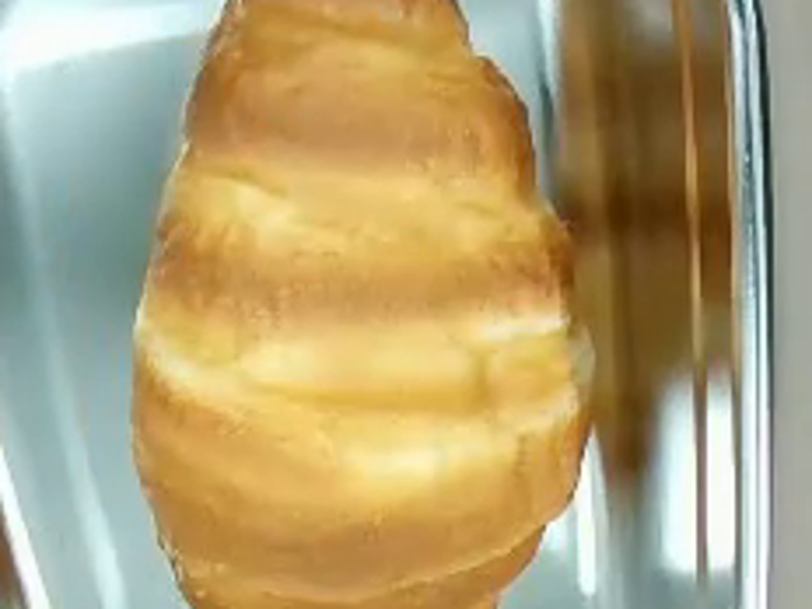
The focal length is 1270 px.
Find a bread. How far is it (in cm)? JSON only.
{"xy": [362, 425], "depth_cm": 16.4}
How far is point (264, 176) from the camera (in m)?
0.164
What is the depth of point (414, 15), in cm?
16.8
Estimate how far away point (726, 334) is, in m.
0.164
